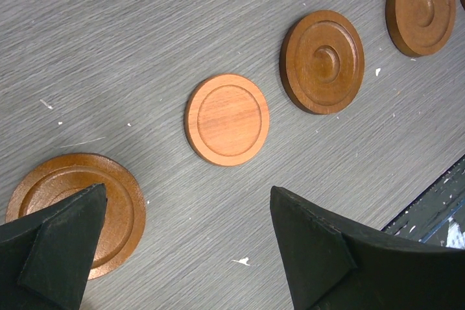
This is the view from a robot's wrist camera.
Q: For alignment with the ringed coaster at (322, 50), would you move the gripper left or right? Reply in plain English.
A: The answer is right.
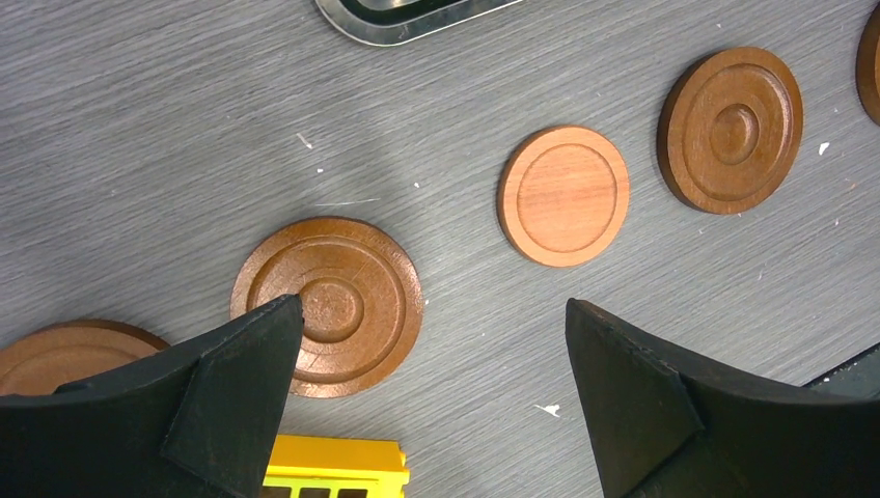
Q: For alignment with the ringed coaster at (732, 118), would you move the gripper left or right? Reply in plain English.
A: The answer is right.
